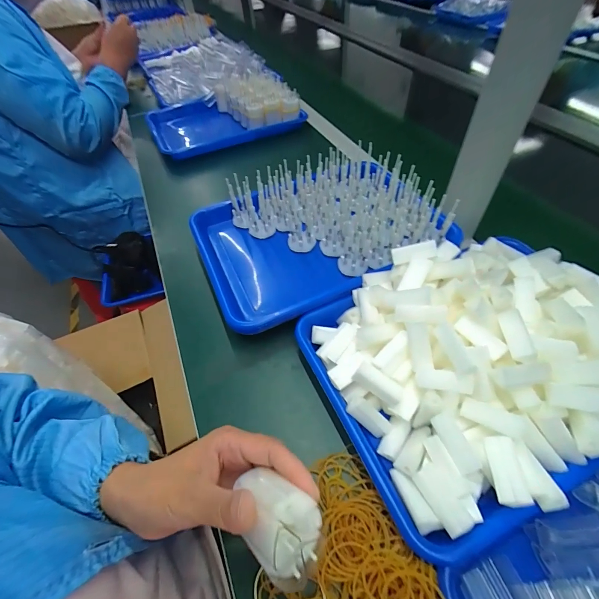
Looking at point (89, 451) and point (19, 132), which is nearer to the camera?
point (89, 451)

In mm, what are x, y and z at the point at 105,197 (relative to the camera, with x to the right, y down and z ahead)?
(-555, -291, 905)

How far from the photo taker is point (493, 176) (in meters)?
0.410

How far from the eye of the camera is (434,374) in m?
0.280

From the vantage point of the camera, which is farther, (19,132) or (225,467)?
(19,132)

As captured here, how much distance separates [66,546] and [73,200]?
0.943 m

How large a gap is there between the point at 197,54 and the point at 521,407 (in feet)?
3.663

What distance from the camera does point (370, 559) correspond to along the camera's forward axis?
23.4 centimetres

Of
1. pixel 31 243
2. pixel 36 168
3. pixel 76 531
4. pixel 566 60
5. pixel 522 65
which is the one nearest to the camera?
pixel 76 531

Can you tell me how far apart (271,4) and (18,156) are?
1829 mm

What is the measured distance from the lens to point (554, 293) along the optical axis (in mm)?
326

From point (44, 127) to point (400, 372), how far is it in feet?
3.182

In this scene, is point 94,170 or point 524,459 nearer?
point 524,459

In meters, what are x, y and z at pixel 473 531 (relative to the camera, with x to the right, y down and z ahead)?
(0.130, 0.172, 0.236)

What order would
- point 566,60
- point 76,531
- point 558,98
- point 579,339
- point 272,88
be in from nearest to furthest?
point 76,531 < point 579,339 < point 272,88 < point 566,60 < point 558,98

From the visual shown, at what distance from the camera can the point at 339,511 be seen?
261mm

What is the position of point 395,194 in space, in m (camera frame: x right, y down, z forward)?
(0.139, -0.153, 0.460)

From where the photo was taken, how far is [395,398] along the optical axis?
280mm

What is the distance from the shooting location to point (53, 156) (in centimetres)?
81.3

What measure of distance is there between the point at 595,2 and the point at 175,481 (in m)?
1.822

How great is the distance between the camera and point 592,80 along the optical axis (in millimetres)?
1210

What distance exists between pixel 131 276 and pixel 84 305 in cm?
73.5

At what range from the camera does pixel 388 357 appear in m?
0.297
